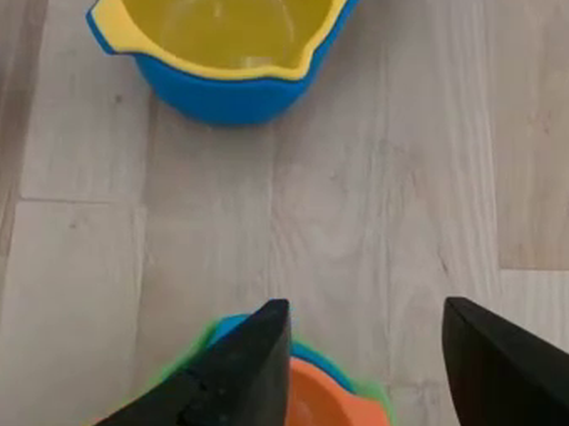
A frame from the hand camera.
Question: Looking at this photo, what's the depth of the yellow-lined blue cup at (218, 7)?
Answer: Measured from the camera, the yellow-lined blue cup at (218, 7) is 22.1 centimeters away.

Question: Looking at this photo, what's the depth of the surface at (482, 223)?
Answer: Measured from the camera, the surface at (482, 223) is 21.6 centimeters away.

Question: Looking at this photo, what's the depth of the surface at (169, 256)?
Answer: Measured from the camera, the surface at (169, 256) is 20.1 centimeters away.

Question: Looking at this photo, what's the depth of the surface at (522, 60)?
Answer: Measured from the camera, the surface at (522, 60) is 23.7 centimeters away.

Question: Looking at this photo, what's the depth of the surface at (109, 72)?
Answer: Measured from the camera, the surface at (109, 72) is 21.7 centimeters away.

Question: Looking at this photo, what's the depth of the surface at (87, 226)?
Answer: Measured from the camera, the surface at (87, 226) is 20.1 centimeters away.

